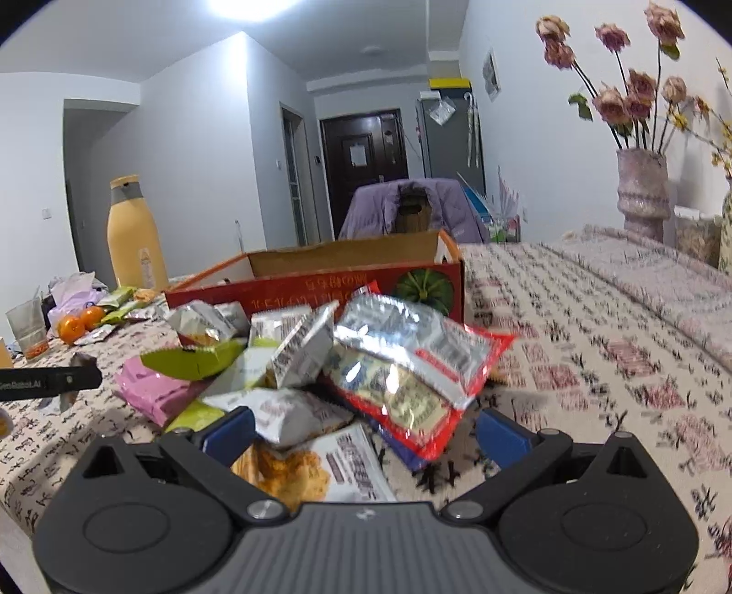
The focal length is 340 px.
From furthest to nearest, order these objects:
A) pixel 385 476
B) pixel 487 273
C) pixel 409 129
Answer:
pixel 409 129 > pixel 487 273 > pixel 385 476

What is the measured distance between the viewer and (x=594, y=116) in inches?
30.15

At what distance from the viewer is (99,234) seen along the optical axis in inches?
115.88

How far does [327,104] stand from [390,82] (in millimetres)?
951

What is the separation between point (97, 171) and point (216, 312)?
4.189 m

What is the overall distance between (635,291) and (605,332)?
13.9cm

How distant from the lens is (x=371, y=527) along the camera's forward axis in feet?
0.169

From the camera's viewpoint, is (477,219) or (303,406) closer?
(303,406)

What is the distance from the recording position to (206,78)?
2230 millimetres

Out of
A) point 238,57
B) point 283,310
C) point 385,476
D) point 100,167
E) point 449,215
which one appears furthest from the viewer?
point 100,167

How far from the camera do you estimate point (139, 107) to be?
92.76 inches

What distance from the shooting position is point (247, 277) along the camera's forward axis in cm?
53.4

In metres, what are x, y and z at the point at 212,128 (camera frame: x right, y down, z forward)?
(-1.392, -1.813, 2.434)

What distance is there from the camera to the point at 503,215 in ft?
7.456

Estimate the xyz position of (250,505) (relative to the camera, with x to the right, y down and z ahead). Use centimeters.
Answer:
(-2.3, 3.4, 5.7)

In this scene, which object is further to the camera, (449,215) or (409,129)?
(409,129)

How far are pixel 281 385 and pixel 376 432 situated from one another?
0.062 m

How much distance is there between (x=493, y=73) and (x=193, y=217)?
109.70 inches

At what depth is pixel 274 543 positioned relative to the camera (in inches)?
1.81

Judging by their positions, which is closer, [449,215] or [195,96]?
[449,215]

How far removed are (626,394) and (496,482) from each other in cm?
19.7

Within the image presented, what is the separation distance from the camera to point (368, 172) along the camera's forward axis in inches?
175.56

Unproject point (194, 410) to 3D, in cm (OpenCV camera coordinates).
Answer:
(-11.5, 5.4, 20.3)
